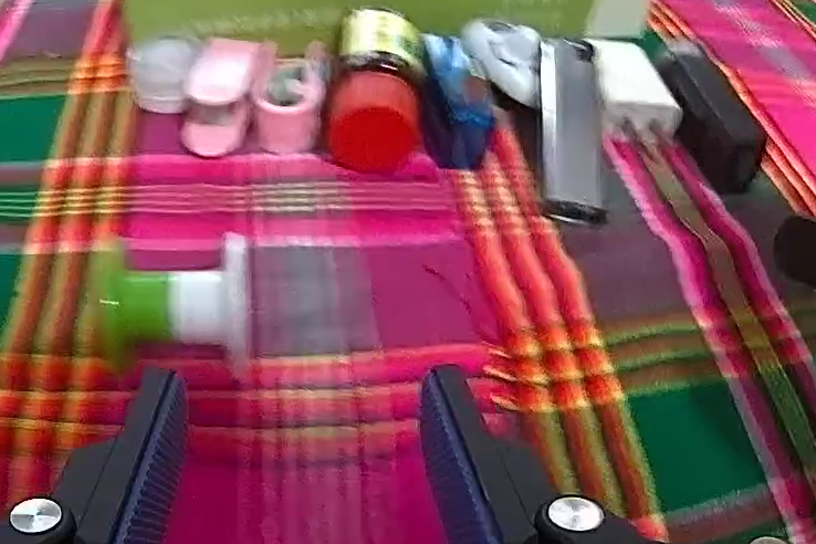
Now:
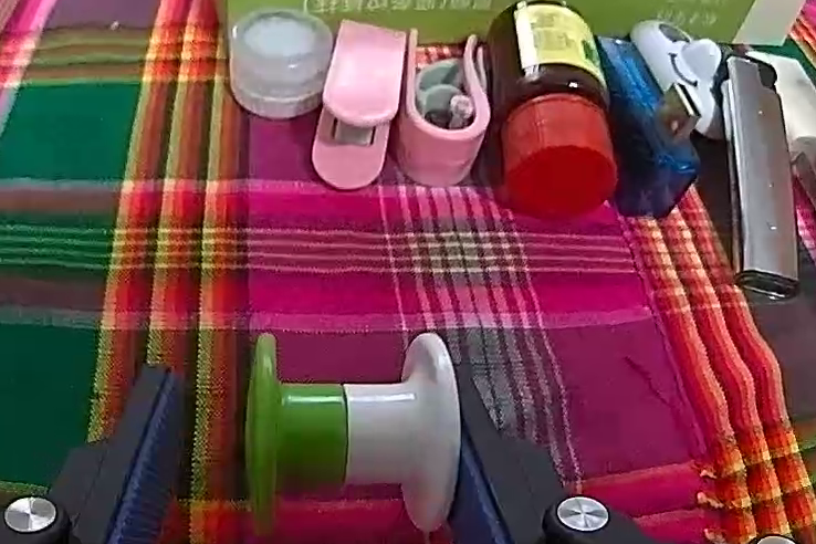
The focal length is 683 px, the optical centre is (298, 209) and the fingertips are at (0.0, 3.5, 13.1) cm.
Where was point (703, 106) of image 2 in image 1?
[522, 81]
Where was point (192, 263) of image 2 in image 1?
[90, 210]
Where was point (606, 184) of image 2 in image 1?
[410, 137]
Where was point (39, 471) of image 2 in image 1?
out of view
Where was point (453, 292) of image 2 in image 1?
[285, 223]
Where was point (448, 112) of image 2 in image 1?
[285, 94]
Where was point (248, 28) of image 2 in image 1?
[146, 49]
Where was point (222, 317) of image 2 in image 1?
[106, 243]
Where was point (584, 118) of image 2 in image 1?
[389, 89]
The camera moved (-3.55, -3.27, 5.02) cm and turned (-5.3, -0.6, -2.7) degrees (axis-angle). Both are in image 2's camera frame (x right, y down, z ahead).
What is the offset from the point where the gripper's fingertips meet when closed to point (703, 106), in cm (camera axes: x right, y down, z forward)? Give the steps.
In image 1: (522, 81)
Lens distortion: too large to triangulate
Estimated depth ~ 17.6 cm
Right of the camera ~ 12.1 cm
Down from the camera ~ -3.1 cm
Offset = (right, down, depth) - fingertips = (12.1, -3.1, 17.6) - (0.0, 3.5, 13.1) = (12.1, -6.6, 4.5) cm
Would the fingertips close on that exact spot? no
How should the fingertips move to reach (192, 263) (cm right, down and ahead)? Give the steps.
In image 1: (90, 210)
Lens distortion: small
With the camera's turn undone = (90, 210) rotated by (5.3, 0.6, 2.7) degrees = (98, 137)
Shift in y = 137 - 263 = -126 px
Pixels from centre = 137 - 209 = -72 px
Depth = (focal length * move down - pixels from centre * move ahead) / shift = (683 * (-3.27) - (-72) * 5.02) / (-126) = (-2233.41 - (-361.44)) / (-126) = -1871.97 / (-126) = 14.9 cm
Right of the camera = (x - centre x) * depth / focal length = (192 - 298) * 14.9 / 683 = -2.3 cm
Down from the camera = (y - centre y) * depth / focal length = (263 - 209) * 14.9 / 683 = 1.2 cm
Offset = (right, down, depth) - fingertips = (-2.3, 1.2, 14.9) - (0.0, 3.5, 13.1) = (-2.3, -2.3, 1.8) cm
Would the fingertips close on that exact spot? no
